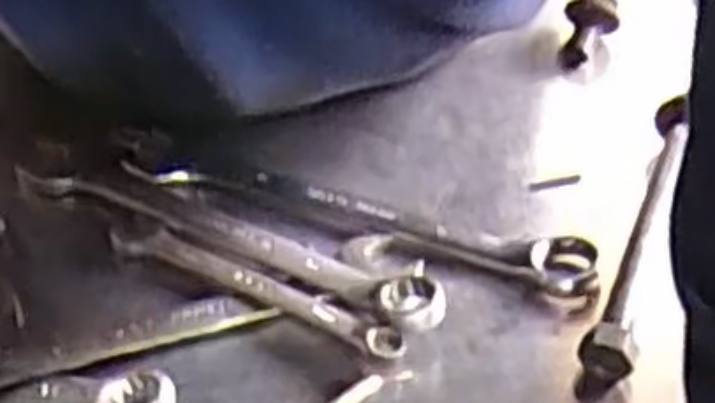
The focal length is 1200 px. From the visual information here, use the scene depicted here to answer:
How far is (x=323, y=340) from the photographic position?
39.4cm

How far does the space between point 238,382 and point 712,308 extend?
15.2 cm

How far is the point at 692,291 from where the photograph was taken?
1.025ft

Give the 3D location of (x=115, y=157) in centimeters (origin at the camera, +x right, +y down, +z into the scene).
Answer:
(-9.3, -1.7, 46.4)

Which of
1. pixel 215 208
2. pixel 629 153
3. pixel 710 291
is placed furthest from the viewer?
pixel 629 153

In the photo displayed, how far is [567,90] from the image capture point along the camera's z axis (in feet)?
1.917

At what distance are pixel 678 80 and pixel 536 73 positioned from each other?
0.067 metres

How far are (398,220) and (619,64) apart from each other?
19.7 centimetres

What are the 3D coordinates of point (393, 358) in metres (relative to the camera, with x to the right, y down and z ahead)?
(0.011, 0.050, 0.382)

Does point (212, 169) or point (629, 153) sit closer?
point (212, 169)

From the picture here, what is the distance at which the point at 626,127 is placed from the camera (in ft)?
1.896

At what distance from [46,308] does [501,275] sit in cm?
15.6

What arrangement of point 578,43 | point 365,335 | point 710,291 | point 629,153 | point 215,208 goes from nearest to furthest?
1. point 710,291
2. point 365,335
3. point 215,208
4. point 578,43
5. point 629,153

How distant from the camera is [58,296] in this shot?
0.407 meters

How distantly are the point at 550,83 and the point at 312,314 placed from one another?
0.239 metres

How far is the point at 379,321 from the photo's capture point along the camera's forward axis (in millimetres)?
391

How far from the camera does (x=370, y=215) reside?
17.16 inches

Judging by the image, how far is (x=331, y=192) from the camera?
1.456 ft

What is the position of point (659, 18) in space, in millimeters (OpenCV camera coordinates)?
(144, -87, 577)

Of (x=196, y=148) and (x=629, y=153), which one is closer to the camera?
(x=196, y=148)

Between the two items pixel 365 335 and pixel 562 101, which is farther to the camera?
pixel 562 101

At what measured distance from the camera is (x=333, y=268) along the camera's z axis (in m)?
0.411

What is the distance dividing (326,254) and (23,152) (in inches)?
5.05
